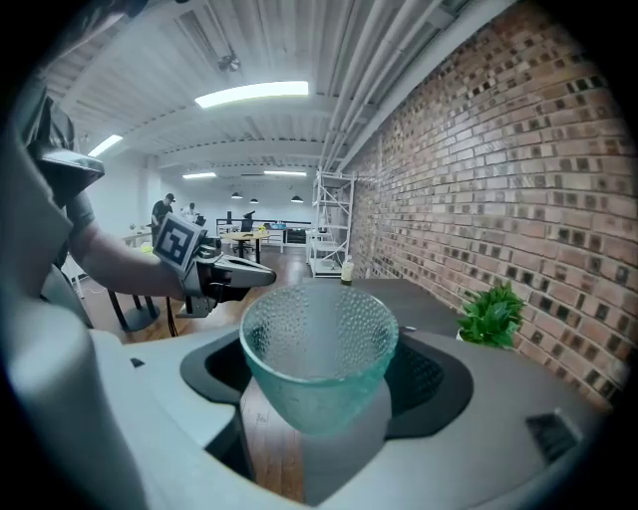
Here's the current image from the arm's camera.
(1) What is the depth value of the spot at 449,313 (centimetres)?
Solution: Roughly 59.9 centimetres from the viewpoint.
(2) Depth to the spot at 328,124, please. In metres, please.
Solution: Estimated at 2.273 metres.
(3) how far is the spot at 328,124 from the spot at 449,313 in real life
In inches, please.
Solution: They're about 125.4 inches apart.
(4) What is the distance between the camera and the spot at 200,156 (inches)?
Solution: Looks like 115.4 inches.
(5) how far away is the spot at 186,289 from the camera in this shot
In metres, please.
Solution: I'd say 0.171 metres.
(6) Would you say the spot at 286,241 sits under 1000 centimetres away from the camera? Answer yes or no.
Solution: Yes.
